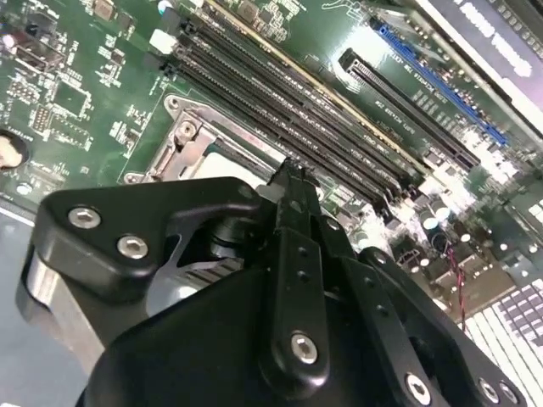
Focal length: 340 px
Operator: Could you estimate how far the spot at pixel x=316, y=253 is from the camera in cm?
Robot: around 9.4 centimeters
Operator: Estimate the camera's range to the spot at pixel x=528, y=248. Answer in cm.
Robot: around 19.2 centimeters
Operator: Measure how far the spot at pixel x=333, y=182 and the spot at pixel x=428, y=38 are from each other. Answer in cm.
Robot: around 11.0 centimeters
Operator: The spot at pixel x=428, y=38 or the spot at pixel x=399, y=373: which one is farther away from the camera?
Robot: the spot at pixel x=428, y=38
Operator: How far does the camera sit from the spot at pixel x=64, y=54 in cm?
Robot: around 15.9 centimeters
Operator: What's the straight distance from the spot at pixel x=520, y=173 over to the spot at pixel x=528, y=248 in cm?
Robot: around 4.3 centimeters
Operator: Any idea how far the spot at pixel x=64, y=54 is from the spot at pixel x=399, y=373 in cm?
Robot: around 18.7 centimeters
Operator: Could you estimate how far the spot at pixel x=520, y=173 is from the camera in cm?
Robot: around 18.9 centimeters
